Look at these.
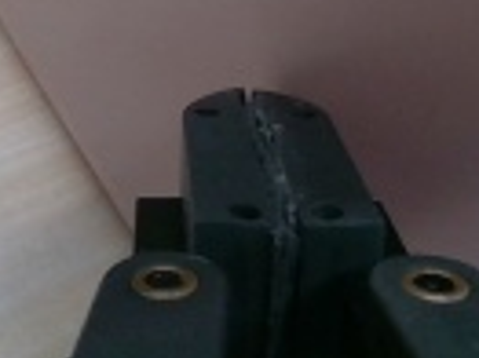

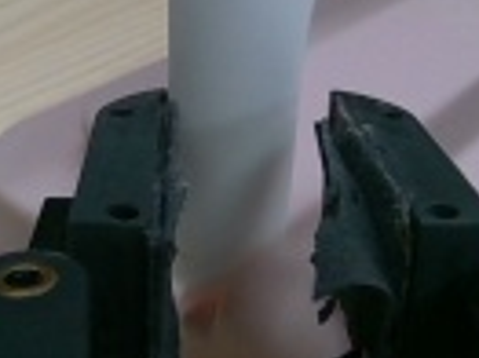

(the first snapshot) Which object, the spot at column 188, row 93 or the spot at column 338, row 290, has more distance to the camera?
the spot at column 188, row 93
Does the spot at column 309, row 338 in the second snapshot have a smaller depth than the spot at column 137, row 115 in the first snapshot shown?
yes
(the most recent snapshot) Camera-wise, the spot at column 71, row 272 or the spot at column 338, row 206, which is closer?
the spot at column 71, row 272
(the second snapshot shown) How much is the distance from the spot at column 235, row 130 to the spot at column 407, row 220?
roughly 24mm
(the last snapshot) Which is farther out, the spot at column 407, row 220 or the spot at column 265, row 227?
the spot at column 265, row 227
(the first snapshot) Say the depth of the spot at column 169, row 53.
roughly 127mm
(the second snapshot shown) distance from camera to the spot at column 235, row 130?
roughly 92mm
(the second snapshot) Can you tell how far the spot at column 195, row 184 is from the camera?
roughly 97mm
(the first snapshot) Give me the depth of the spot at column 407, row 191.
roughly 93mm
